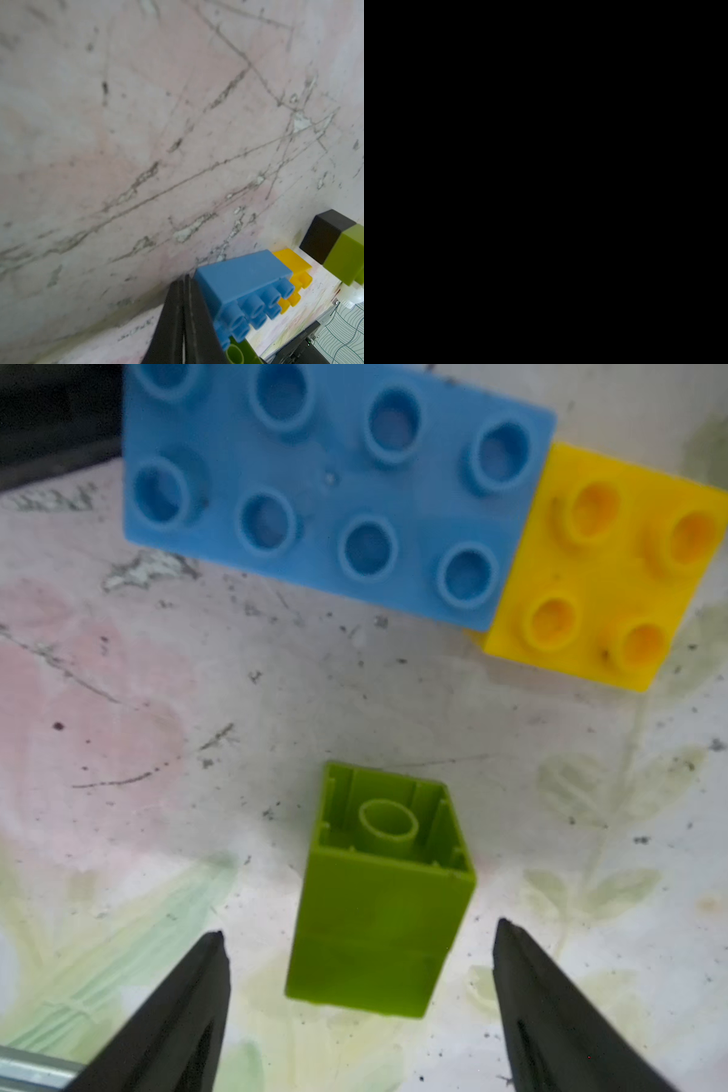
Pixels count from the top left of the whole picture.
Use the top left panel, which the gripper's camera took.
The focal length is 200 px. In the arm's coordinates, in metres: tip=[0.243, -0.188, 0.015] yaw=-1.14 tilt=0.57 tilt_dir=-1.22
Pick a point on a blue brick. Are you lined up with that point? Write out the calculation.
Blue brick: pixel (244, 283)
Spot straight below the gripper: (180, 287)
Gap right in the picture ≈ 0.026 m
Gap up in the picture ≈ 0.002 m
Picture right, in the arm's axes = (cos(yaw), sin(yaw)) = (cos(-1.14), sin(-1.14)) = (0.418, -0.909)
Picture up, in the arm's axes = (-sin(yaw), cos(yaw)) = (0.909, 0.418)
Move = gap right × picture right + gap up × picture up = 0.026 × (0.418, -0.909) + 0.002 × (0.909, 0.418) = (0.013, -0.023) m
New position = tip + move = (0.243, -0.188) + (0.013, -0.023) = (0.256, -0.211) m
Length of the move = √(0.013² + (-0.023)²) = 0.026 m
Lined up (within 0.02 m)? 0.026 ≥ 0.02, so no
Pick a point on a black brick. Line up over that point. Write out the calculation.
Black brick: pixel (325, 236)
Spot straight below the gripper: (180, 287)
Gap right in the picture ≈ 0.121 m
Gap up in the picture ≈ -0.022 m, ignoring height (the point only appears above the landing spot because of the viewpoint)
Picture right, in the arm's axes = (cos(yaw), sin(yaw)) = (cos(-1.14), sin(-1.14)) = (0.418, -0.909)
Picture up, in the arm's axes = (-sin(yaw), cos(yaw)) = (0.909, 0.418)
Move = gap right × picture right + gap up × picture up = 0.121 × (0.418, -0.909) + (-0.022) × (0.909, 0.418) = (0.031, -0.119) m
New position = tip + move = (0.243, -0.188) + (0.031, -0.119) = (0.274, -0.307) m
Length of the move = √(0.031² + (-0.119)²) = 0.123 m
Lined up before moving (within 0.02 m)? 0.123 ≥ 0.02, so no
